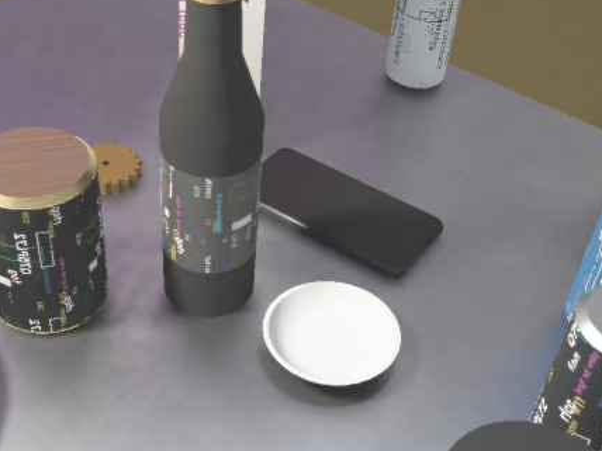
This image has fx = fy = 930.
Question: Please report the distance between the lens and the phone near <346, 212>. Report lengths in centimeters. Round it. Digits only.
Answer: 67

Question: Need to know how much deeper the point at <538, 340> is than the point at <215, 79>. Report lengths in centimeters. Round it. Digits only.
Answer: 11

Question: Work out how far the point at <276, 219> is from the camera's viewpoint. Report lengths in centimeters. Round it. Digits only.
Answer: 67

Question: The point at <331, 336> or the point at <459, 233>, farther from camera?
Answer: point at <459, 233>

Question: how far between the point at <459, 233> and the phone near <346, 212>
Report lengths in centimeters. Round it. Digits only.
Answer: 8

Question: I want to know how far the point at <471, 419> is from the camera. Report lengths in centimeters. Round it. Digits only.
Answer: 55

